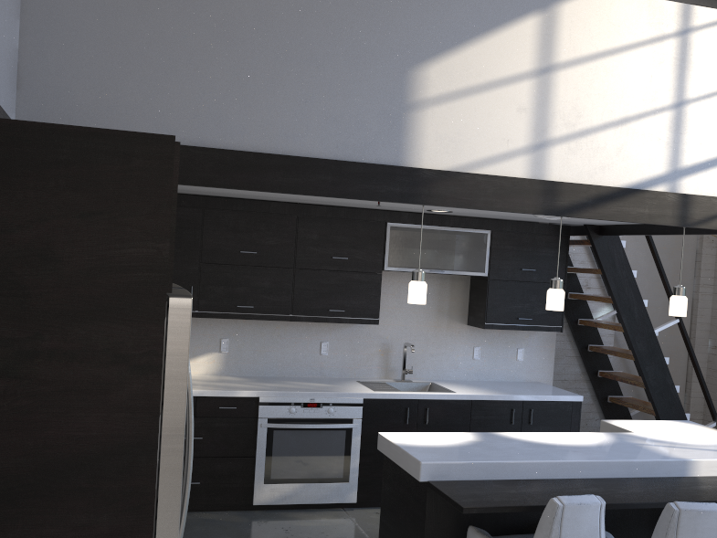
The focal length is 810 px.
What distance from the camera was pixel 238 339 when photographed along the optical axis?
6.43 m

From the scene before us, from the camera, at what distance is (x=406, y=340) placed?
22.5ft

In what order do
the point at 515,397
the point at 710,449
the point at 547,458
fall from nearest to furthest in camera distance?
the point at 547,458 < the point at 710,449 < the point at 515,397

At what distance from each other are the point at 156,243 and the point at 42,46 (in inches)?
85.5

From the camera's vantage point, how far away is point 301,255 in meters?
6.22

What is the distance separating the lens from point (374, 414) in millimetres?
6089

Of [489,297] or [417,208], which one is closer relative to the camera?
[417,208]

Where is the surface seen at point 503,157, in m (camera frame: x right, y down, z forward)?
(0.80, -0.61, 4.50)

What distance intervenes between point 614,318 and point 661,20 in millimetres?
3758

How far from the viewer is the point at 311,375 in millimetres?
6622

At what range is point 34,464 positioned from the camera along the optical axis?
2.02m

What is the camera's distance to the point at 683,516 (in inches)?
136

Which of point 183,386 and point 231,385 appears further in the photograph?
point 231,385

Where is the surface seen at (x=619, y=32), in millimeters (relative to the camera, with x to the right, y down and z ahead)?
(1488, -1348, 4690)

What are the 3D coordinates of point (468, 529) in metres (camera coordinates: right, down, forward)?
(0.51, 1.21, 3.77)

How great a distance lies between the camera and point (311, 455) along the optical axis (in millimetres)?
5924

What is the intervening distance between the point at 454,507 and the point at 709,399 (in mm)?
4167

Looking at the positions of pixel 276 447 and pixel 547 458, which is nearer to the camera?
pixel 547 458

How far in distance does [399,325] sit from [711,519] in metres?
3.62

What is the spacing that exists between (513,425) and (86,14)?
4.38m

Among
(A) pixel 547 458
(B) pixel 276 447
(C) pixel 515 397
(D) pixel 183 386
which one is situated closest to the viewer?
(D) pixel 183 386

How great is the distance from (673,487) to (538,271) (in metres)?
3.02

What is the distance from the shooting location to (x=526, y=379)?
7.21 meters
